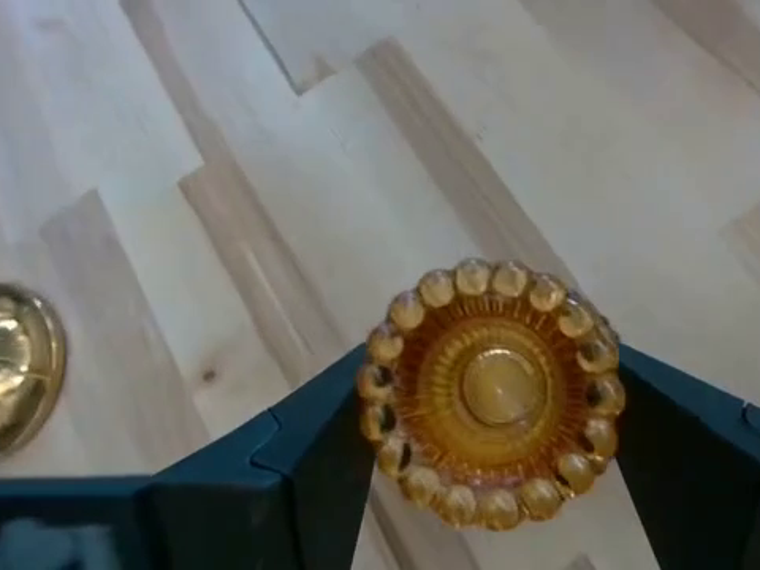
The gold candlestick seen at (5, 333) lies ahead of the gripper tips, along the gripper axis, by 3 in.
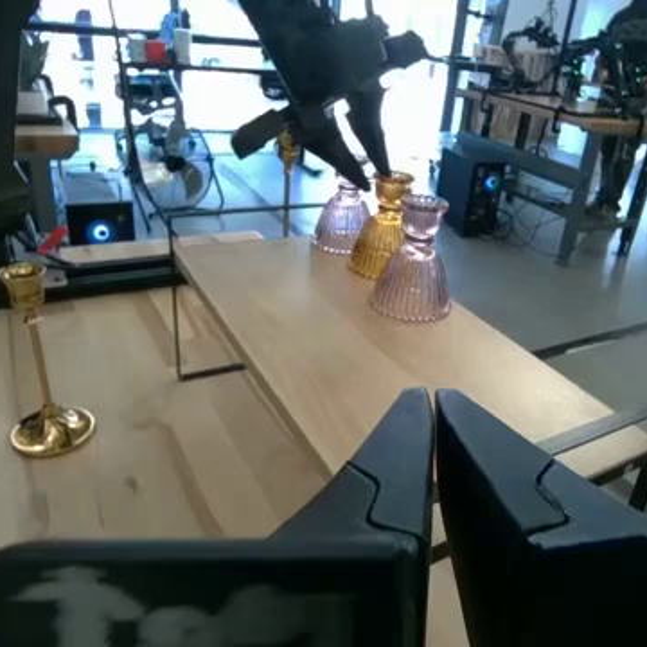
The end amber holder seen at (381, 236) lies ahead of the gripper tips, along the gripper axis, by 17 in.
